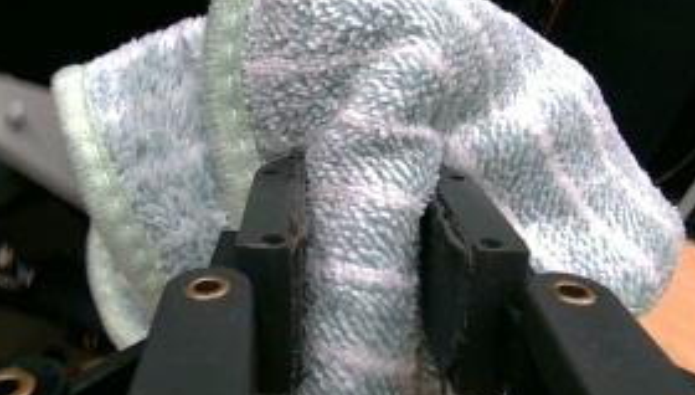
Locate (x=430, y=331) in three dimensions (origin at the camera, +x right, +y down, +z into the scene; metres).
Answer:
(0.014, 0.023, 0.092)

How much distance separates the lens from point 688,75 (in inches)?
54.64

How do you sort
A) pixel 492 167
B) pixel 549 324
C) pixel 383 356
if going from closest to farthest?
pixel 549 324, pixel 383 356, pixel 492 167

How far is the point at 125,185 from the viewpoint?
4.64 inches

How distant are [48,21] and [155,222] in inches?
44.62

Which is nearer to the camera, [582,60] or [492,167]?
[492,167]

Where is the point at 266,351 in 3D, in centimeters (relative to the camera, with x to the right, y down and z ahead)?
(-1.2, 2.2, 7.6)

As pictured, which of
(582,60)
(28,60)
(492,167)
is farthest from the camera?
(582,60)

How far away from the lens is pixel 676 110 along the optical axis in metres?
1.430

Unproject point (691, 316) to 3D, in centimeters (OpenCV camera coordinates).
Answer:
(24.2, 8.4, 39.6)

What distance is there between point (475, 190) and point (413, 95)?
20 mm

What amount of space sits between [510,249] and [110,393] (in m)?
0.056

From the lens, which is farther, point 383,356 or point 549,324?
point 383,356

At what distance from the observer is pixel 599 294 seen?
0.072m

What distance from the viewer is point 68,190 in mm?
161

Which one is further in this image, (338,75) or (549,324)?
(338,75)

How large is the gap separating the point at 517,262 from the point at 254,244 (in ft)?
0.120

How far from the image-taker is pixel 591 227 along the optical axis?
12.5 cm

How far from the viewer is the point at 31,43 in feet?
3.394

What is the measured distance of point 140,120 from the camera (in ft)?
0.395

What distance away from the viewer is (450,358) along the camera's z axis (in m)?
0.083

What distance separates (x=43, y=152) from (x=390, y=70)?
0.115 meters

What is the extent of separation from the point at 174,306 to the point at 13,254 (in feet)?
0.501
